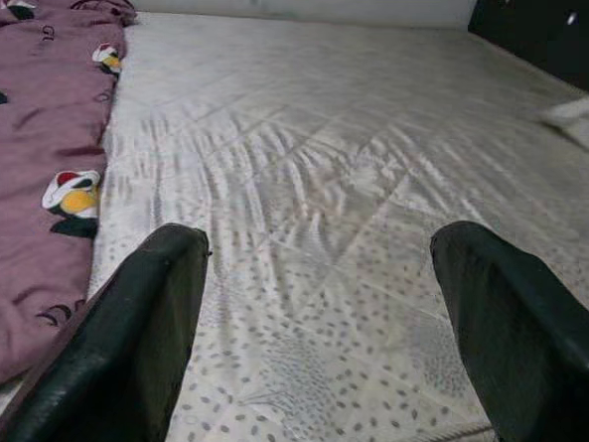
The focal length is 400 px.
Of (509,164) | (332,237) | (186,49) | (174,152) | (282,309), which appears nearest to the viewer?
(282,309)

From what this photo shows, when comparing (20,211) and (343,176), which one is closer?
(20,211)

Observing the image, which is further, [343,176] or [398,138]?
[398,138]

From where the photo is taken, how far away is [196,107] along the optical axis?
31.11 inches

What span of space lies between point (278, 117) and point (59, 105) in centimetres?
39.2

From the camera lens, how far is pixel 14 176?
53.3cm

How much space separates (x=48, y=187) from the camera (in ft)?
1.73

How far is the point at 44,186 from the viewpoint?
0.53 m

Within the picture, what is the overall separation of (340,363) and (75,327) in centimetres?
38.4

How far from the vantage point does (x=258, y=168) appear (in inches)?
25.85

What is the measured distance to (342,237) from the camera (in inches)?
21.92

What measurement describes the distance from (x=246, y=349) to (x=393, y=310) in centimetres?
17.7

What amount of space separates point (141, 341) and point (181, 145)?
0.66 m

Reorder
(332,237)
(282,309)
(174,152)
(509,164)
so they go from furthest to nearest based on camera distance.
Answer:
1. (509,164)
2. (174,152)
3. (332,237)
4. (282,309)

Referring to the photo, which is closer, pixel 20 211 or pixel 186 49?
pixel 20 211

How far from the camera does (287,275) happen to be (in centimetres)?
49.3

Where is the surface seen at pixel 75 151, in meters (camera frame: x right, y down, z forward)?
(-0.325, -0.103, 0.594)

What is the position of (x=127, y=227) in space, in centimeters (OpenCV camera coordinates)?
(-21.5, 0.9, 52.0)

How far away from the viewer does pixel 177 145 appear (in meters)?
0.68

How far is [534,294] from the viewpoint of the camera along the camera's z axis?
67 millimetres

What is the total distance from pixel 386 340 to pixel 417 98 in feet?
2.32

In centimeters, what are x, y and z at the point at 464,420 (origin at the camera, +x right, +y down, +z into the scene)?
(16.0, 18.8, 38.5)

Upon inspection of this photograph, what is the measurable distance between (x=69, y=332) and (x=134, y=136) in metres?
0.69
